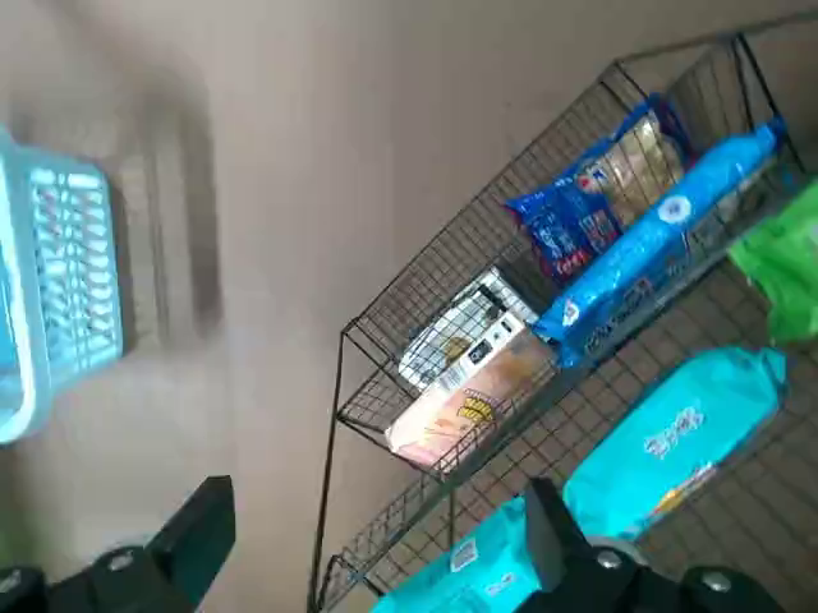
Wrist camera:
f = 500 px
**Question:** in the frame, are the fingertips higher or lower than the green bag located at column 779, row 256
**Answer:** Lower

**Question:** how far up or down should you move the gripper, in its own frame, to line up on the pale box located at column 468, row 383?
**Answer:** Down 0.036 m

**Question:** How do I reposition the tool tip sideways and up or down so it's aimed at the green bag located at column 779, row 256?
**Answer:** Right 0.156 m / up 0.070 m

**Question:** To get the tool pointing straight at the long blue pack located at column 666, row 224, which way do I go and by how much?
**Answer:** Right 0.201 m / up 0.093 m

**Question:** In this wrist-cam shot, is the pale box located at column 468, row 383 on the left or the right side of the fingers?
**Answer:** Right

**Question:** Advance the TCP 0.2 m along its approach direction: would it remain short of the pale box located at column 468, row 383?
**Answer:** Yes

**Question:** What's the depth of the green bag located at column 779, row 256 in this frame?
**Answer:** Roughly 0.196 m

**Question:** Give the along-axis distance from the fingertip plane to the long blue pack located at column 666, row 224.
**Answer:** Roughly 0.230 m

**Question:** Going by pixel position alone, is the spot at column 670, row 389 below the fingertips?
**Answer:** No

